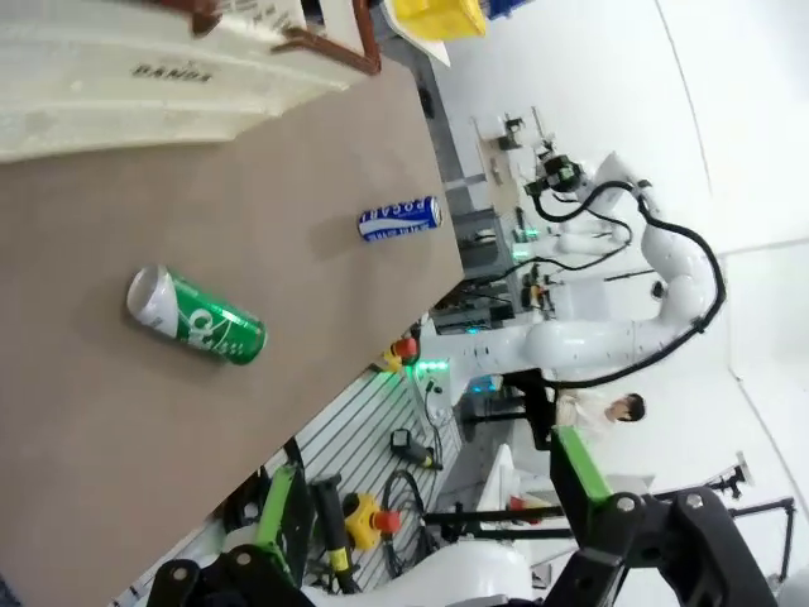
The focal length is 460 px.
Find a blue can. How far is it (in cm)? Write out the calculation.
Position in the image: (400, 219)
Endpoints: (358, 229), (440, 210)
Size in the image = sqrt((440 - 358)^2 + (229 - 210)^2) = 84 px
Actual size: about 14.1 cm
Depth = focal length * actual size / size in the image = 460 * 14.1 / 84 = 77.2 cm
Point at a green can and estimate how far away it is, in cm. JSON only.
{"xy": [195, 318], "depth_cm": 36.0}
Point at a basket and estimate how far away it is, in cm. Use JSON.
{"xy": [152, 71], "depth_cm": 23.7}
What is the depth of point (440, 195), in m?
1.170
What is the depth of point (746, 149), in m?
3.191
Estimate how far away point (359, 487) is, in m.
0.839
